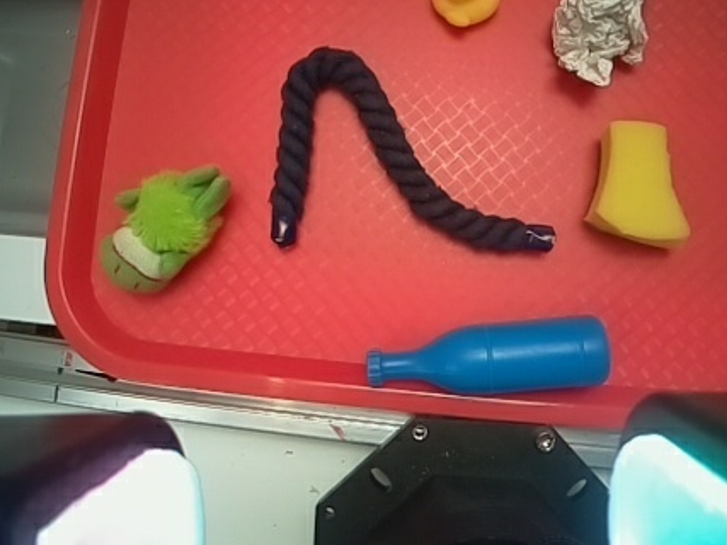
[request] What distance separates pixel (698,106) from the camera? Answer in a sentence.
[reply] Measured from the camera, pixel (698,106) is 26.9 centimetres away.
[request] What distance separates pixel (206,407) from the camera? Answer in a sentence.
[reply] From where the picture was taken, pixel (206,407) is about 28.3 centimetres away.
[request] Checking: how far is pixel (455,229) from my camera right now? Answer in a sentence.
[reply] Pixel (455,229) sits 26.7 centimetres from the camera.
